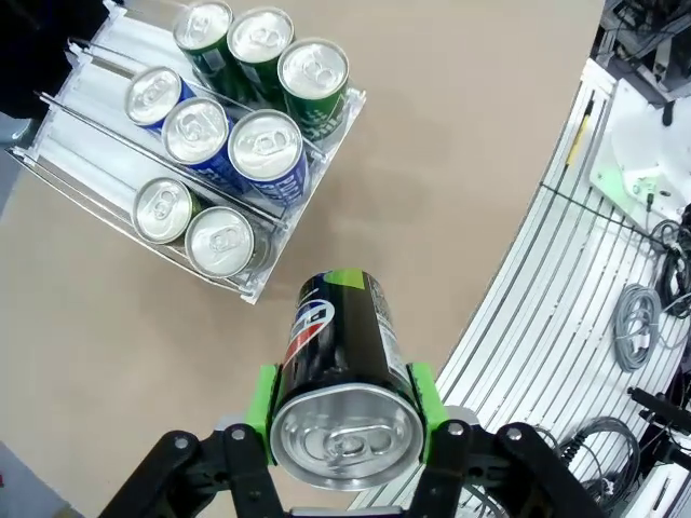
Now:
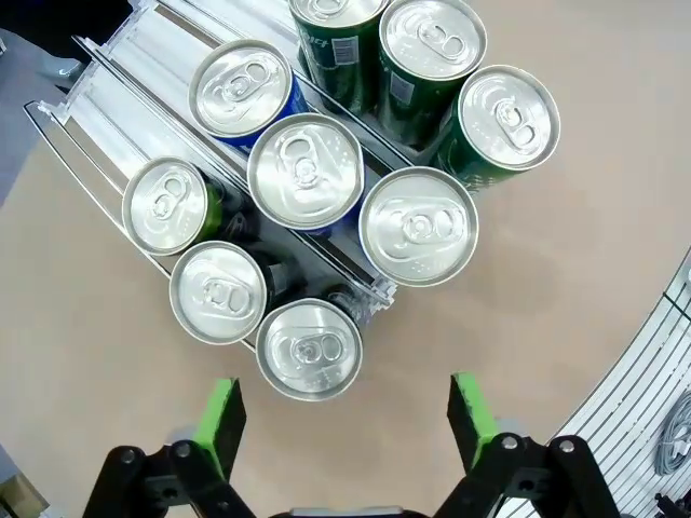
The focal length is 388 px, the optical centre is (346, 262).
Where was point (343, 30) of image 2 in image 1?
[209, 47]
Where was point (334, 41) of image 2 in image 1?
[204, 55]
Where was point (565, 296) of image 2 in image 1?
[441, 201]
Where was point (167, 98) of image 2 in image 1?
[112, 125]
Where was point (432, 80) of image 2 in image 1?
[262, 61]
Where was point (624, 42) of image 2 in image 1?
out of view
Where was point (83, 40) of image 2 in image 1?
[40, 94]
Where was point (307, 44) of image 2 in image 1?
[193, 63]
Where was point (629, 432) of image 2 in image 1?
[577, 332]
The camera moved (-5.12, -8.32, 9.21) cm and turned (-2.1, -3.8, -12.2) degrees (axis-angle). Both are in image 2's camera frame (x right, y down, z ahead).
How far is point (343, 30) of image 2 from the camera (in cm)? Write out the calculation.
In image 1: (209, 47)
Lens distortion: too large to triangulate
Depth by eye ≈ 16.5 cm
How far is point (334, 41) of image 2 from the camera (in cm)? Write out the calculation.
In image 1: (204, 55)
Lens distortion: too large to triangulate
Depth by eye ≈ 17.3 cm
